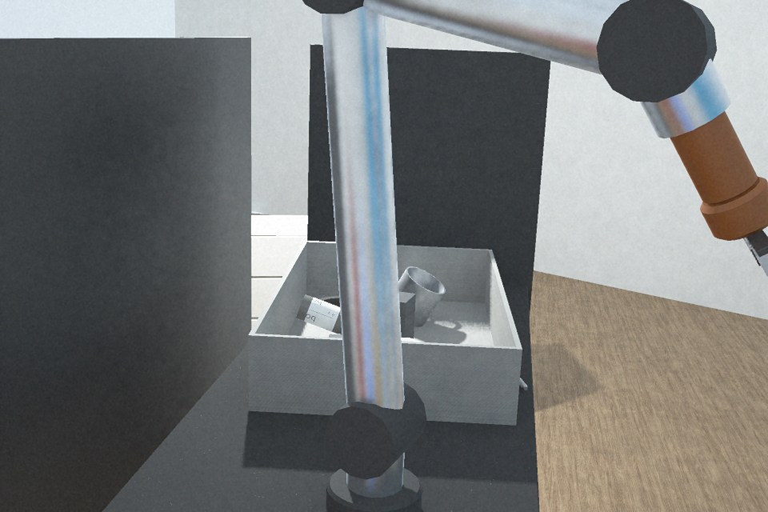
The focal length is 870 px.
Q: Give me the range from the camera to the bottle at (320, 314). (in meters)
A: It's roughly 1.46m from the lens.
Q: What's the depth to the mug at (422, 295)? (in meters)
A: 1.65m, roughly.
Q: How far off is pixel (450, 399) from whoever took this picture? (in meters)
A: About 1.29m.
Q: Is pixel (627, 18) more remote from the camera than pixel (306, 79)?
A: No.
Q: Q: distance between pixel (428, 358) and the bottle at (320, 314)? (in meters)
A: About 0.26m apart.
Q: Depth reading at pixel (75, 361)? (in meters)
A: I'd say 1.26m.
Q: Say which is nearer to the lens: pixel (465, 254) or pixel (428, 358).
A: Pixel (428, 358) is nearer the lens.
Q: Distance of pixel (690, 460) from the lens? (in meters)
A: Looks like 2.79m.
